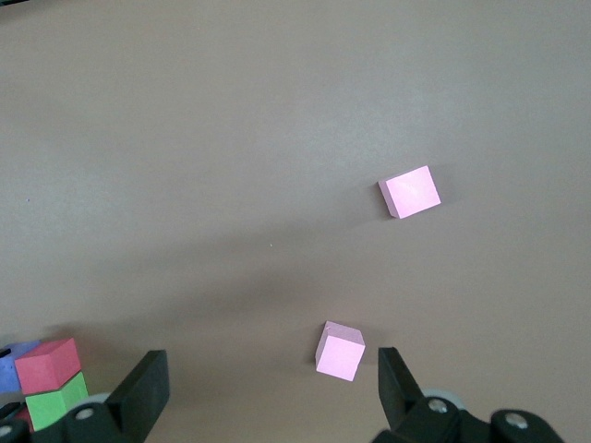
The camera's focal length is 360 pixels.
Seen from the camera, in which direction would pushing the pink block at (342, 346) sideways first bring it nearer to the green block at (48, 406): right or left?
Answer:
Left
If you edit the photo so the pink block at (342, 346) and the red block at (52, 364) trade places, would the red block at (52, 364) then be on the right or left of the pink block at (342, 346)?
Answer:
Right
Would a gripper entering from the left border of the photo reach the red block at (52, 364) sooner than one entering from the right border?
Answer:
Yes
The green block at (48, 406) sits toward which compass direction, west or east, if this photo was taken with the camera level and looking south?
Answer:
East
